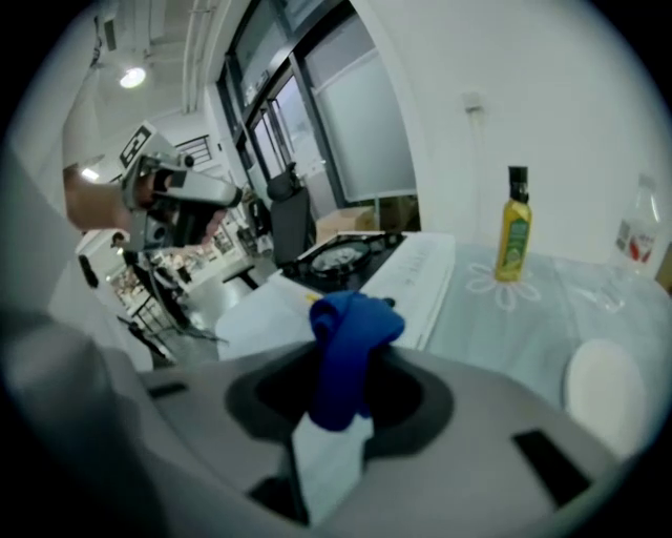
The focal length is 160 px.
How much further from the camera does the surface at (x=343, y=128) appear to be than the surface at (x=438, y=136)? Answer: 2.1 ft, approximately.
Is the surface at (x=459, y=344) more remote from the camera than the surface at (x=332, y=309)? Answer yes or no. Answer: Yes.
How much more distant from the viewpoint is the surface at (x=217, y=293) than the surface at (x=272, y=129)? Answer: Just about 2.8 ft.
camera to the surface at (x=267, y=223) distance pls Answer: Its depth is about 8.3 ft.
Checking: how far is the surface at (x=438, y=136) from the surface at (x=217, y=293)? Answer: Approximately 12.1 ft.
